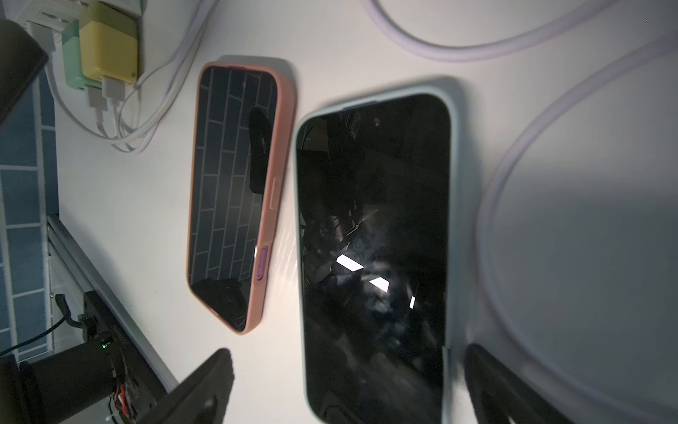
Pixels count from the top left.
How far sideways must you move the gripper to be aligned with the phone at pixel (245,94), in inches? Reply in plain English. -> Maybe 2.1 inches to the left.
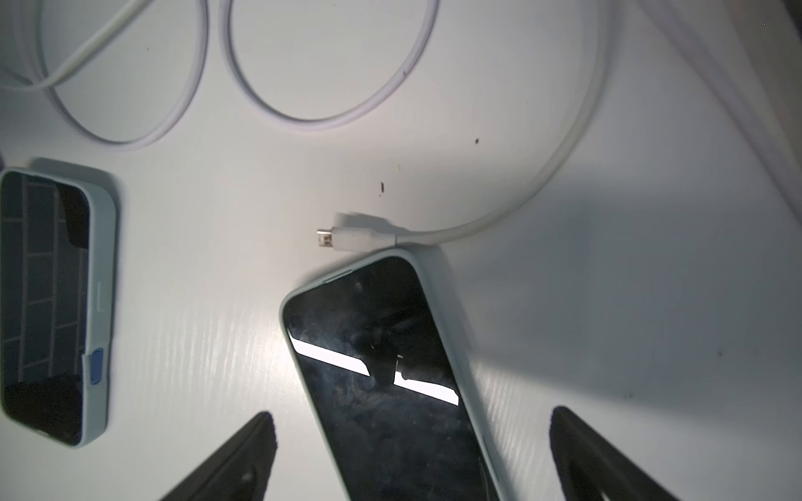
How far sideways must you move the gripper to be aligned with the phone at pixel (360,322), in inches? Reply in plain English. -> Maybe 0.9 inches to the left.
